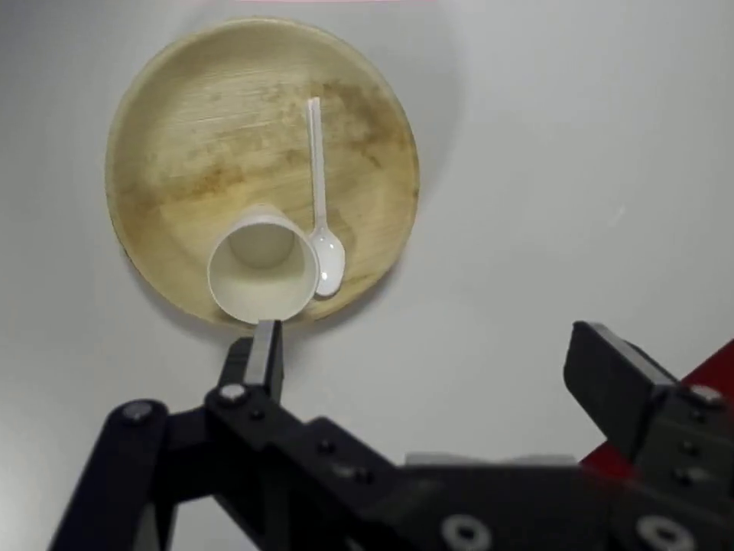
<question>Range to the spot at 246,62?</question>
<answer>approx. 0.403 m</answer>
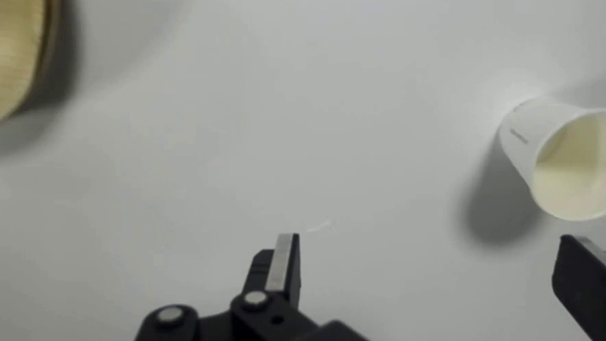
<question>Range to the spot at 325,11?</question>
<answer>approx. 0.354 m</answer>
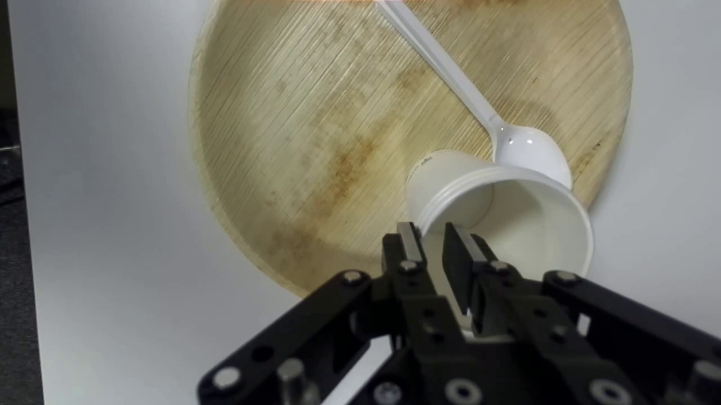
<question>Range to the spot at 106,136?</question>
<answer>approx. 0.276 m</answer>
